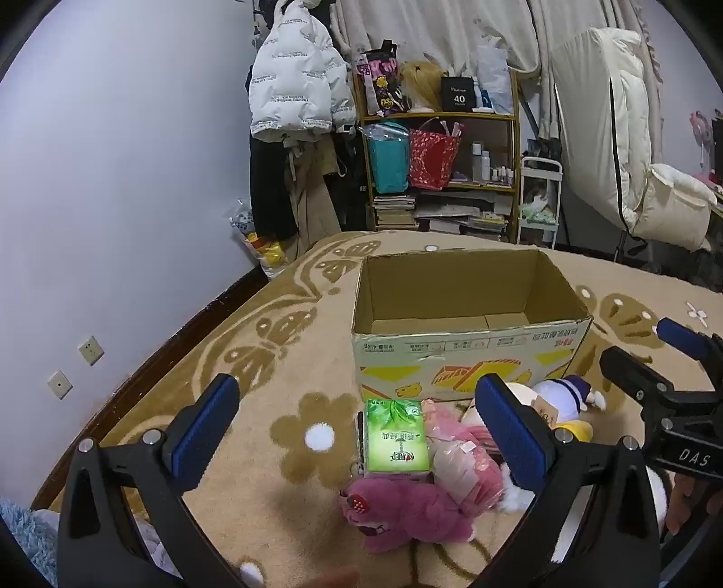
(1) What's the spatial distance between pixel (x=532, y=396) and pixel (x=193, y=445) (centimeters)? Number only.
Solution: 25.2
(2) Pick the nearer of pixel (x=166, y=282) and pixel (x=532, y=396).
Solution: pixel (x=532, y=396)
(3) I'd like the distance from the camera to pixel (x=156, y=115). In centimeters, please. Number only.
Solution: 72.4
(4) Measure the straight-line distance from pixel (x=166, y=282) to pixel (x=307, y=269). In centimeters, please. Number only.
Solution: 77.8
(5) hey which is further back, pixel (x=193, y=445) or pixel (x=407, y=157)
Solution: pixel (x=407, y=157)
(6) How far is pixel (x=307, y=269) beyond pixel (x=339, y=428) as seen from the camera (centimeters)? Number only.
Solution: 33.1
